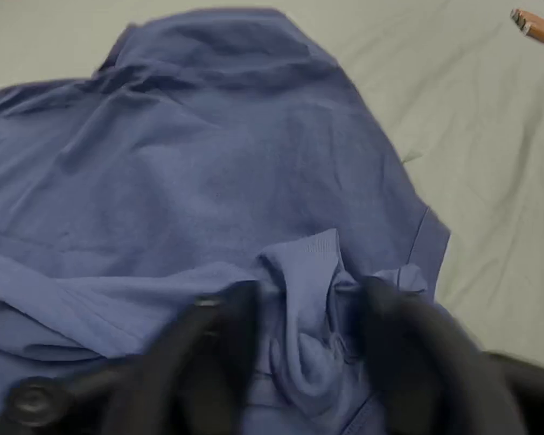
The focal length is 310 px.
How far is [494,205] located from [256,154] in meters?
0.163

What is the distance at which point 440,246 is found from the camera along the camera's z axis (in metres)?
0.153

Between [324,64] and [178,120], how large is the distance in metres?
0.119

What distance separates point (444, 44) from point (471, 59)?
0.036 metres

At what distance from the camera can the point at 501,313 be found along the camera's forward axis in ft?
0.451

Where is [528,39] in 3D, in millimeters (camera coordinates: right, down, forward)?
(370, -239, 278)

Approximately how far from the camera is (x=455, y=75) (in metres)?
0.232

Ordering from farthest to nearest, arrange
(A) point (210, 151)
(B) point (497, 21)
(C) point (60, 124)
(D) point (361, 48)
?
(B) point (497, 21) → (D) point (361, 48) → (C) point (60, 124) → (A) point (210, 151)

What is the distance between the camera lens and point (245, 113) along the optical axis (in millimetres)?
208

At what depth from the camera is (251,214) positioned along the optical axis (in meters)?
0.174

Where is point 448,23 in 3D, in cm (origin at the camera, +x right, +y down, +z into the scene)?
(22.2, -23.9, 28.6)

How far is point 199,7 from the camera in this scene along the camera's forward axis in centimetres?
32.0

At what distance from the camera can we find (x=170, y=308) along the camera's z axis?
10.6 centimetres

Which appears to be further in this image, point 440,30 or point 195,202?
point 440,30

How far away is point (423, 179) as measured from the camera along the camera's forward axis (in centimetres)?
18.2

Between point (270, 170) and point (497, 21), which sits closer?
point (270, 170)

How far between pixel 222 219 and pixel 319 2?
1.022 ft

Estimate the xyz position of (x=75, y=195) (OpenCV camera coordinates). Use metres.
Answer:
(-0.139, -0.008, 0.192)

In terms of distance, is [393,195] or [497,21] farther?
[497,21]

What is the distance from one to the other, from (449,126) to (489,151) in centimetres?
3.8

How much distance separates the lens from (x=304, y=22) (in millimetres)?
284

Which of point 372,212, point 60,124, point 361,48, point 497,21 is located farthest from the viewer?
point 497,21

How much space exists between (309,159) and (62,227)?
0.172 metres
